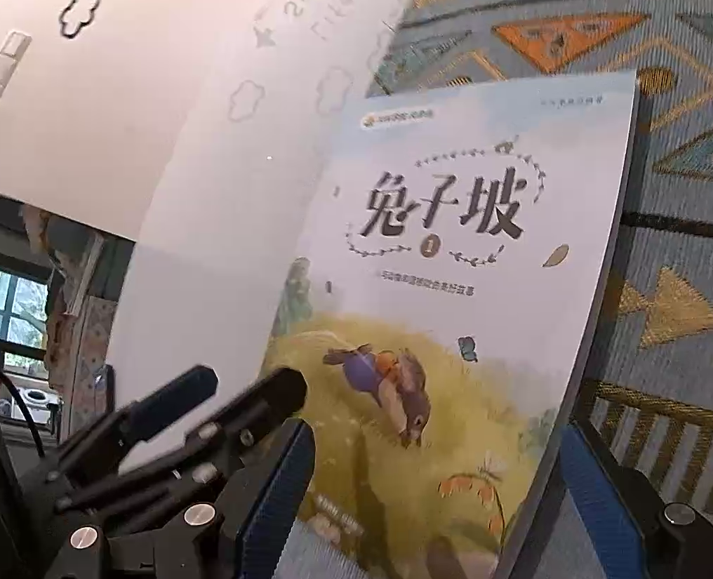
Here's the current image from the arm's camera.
Please report the distance between the lens and the spot at (617, 400). Report lengths in mm. Reply in plain English.
In this image, the depth of the spot at (617, 400) is roughly 117 mm.

How far away does the spot at (530, 502) sit from the point where this was shot (mm)? Reply in plain English.
Seen from the camera, the spot at (530, 502) lies at a depth of 123 mm.

What's the camera's distance to the spot at (488, 147) (mm)? Reply in plain English.
Looking through the camera, the spot at (488, 147) is about 175 mm away.

Between the spot at (674, 436) and the spot at (481, 133), which is further from where the shot was taken? Reply in plain English.
Measured from the camera, the farther of the spot at (481, 133) and the spot at (674, 436) is the spot at (481, 133).

For my depth test, please say which of the spot at (131, 168) and the spot at (375, 134) is the farther object. Reply in plain English.
Seen from the camera, of the spot at (131, 168) and the spot at (375, 134) the further one is the spot at (131, 168).

Estimate the true distance between the spot at (674, 436) and the spot at (481, 133). Report lengths in mm. Reply in plain English.
From the spot at (674, 436) to the spot at (481, 133) it is 146 mm.

